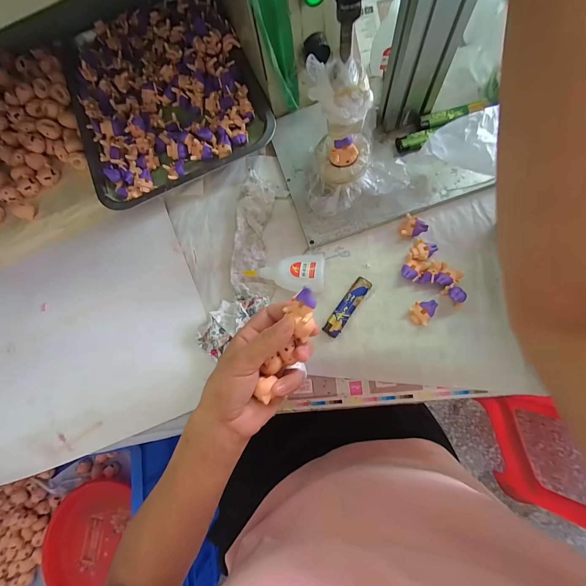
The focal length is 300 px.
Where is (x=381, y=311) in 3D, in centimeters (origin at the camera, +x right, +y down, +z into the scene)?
(10.6, 2.3, 36.3)

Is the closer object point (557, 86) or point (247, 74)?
point (557, 86)

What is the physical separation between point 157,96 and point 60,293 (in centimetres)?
31.6

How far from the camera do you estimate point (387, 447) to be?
0.396 m

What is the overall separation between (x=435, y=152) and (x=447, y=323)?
18.7 centimetres

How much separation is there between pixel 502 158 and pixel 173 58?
0.480 metres

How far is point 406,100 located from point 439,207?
134 mm

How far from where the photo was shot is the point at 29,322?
40.2 centimetres

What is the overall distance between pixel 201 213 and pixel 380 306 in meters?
0.275

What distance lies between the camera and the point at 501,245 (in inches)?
8.51

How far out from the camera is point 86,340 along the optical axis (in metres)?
0.394

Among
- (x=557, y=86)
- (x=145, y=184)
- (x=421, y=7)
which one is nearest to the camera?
(x=557, y=86)

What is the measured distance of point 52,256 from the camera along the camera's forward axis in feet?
1.370

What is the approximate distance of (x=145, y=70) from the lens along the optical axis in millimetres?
438

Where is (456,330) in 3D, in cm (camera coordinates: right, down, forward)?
(18.8, 4.4, 35.1)

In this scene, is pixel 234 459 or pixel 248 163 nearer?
pixel 234 459

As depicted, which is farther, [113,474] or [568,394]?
[113,474]

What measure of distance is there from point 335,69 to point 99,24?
1.467 ft

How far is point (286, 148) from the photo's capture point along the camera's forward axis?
0.417 meters

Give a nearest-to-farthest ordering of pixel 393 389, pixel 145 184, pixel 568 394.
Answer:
pixel 568 394
pixel 393 389
pixel 145 184

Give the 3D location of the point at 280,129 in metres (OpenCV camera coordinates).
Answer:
(-0.019, -0.233, 0.425)

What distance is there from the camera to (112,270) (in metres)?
0.412

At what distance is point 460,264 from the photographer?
14.14 inches
